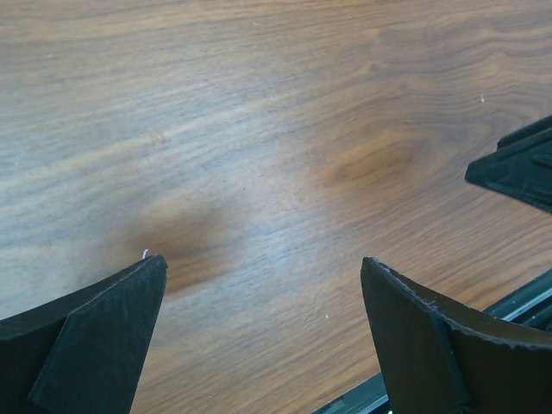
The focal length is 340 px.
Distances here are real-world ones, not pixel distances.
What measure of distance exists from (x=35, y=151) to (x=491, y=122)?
0.385m

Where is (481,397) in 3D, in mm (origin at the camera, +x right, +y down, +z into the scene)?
(37, 35, 62)

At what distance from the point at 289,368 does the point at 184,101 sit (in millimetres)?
210

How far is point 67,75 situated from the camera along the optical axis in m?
0.197

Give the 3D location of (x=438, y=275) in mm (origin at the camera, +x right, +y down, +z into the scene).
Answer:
(148, 62, 314)

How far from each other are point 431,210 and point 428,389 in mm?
251

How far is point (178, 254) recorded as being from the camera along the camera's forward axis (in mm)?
225

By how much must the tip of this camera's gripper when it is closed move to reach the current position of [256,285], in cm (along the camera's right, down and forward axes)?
(-1.0, 3.1, 9.8)

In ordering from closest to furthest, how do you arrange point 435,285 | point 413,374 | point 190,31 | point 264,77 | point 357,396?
1. point 413,374
2. point 190,31
3. point 264,77
4. point 357,396
5. point 435,285

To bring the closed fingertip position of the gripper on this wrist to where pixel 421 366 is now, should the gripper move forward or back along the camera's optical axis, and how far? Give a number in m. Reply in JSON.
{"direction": "back", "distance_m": 0.061}

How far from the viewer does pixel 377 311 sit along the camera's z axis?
0.409 ft

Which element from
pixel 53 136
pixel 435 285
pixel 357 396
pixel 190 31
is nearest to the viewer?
pixel 53 136

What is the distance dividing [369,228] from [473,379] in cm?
22.2

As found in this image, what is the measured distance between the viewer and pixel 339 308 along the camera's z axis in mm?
273

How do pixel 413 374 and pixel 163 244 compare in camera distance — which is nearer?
pixel 413 374

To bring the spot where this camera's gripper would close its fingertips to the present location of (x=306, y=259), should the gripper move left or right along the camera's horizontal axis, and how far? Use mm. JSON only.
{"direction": "right", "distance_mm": 28}

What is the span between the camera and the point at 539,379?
1.99 inches

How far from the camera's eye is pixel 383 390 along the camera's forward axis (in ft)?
0.968

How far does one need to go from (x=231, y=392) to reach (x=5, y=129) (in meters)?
0.220

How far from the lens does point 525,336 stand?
0.065m

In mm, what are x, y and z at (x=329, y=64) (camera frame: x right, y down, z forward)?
(37, -114, 263)

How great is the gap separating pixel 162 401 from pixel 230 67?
23.2 centimetres

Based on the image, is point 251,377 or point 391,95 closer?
point 251,377

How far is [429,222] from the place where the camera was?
1.010 feet

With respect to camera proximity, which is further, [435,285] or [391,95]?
[435,285]

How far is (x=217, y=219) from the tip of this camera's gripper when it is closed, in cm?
9.5

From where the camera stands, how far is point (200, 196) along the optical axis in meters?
0.229
